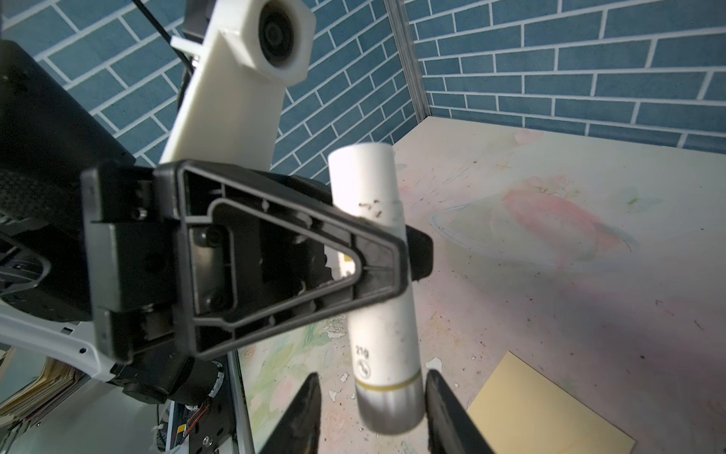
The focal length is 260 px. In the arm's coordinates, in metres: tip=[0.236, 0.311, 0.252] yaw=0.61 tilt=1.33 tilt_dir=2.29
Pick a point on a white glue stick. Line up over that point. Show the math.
White glue stick: pixel (383, 341)
Going straight down, the gripper lands at: (366, 384)
Gap right in the image ≈ 0.014 m
Gap up in the image ≈ 0.004 m
Image right, in the arm's axes = (cos(yaw), sin(yaw)) = (cos(0.61), sin(0.61)) = (0.820, 0.573)
Image up, in the arm's axes = (-sin(yaw), cos(yaw)) = (-0.573, 0.820)
Move = gap right × image right + gap up × image up = 0.014 × (0.820, 0.573) + 0.004 × (-0.573, 0.820) = (0.009, 0.011) m
Target = tip + move = (0.236, 0.311) + (0.009, 0.011) = (0.245, 0.322) m
Length of the move = √(0.009² + 0.011²) = 0.014 m
Lined up already (within 0.02 m)? 0.014 < 0.02, so yes
